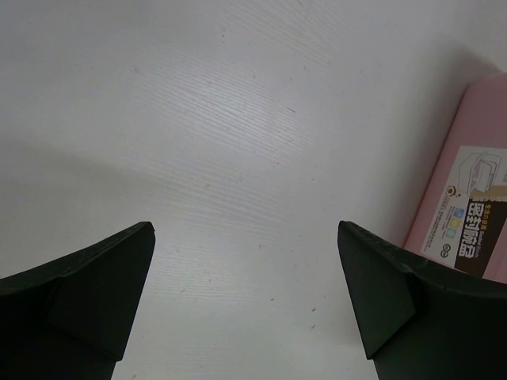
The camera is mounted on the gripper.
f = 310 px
what sideways move puts the gripper in line with the label seen at (467,206)? Measure in m. Use signs: + is right.
=> +0.263
